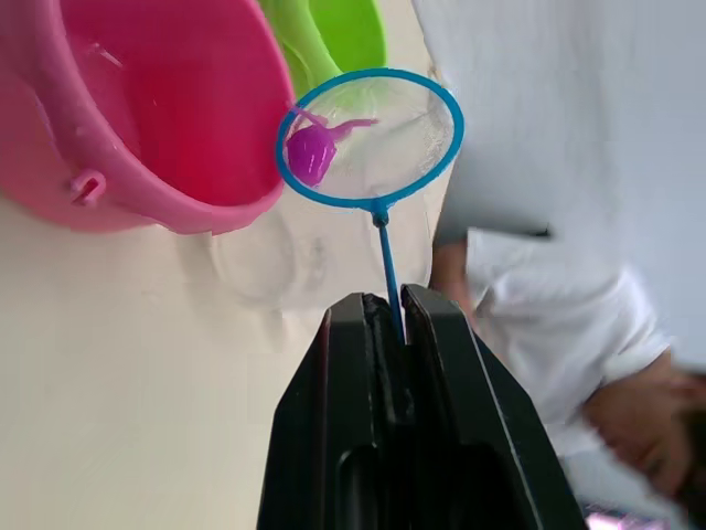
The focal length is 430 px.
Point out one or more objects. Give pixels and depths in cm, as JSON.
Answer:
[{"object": "pink fish", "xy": [308, 152], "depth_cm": 17.7}]

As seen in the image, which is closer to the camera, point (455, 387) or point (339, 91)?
point (455, 387)

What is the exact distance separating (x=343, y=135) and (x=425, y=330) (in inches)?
4.97

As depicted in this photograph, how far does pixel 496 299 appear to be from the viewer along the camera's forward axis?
0.823 meters

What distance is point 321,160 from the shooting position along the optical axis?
17.4cm

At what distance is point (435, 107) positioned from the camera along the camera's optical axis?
6.96 inches

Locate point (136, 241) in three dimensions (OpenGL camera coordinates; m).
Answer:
(-0.114, 0.011, -0.224)

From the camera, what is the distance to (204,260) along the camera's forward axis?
261mm

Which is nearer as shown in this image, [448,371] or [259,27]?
[448,371]

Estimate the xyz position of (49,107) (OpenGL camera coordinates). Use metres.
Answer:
(-0.085, 0.043, -0.118)

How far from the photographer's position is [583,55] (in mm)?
655

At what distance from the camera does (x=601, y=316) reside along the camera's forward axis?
30.96 inches

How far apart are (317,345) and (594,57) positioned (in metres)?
0.765

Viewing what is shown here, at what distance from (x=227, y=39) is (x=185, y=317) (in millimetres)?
147

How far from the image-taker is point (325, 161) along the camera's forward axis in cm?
17.4

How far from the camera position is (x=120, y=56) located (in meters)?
0.205

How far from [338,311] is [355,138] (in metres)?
0.114

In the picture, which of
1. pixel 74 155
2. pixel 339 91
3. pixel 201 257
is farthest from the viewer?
pixel 201 257
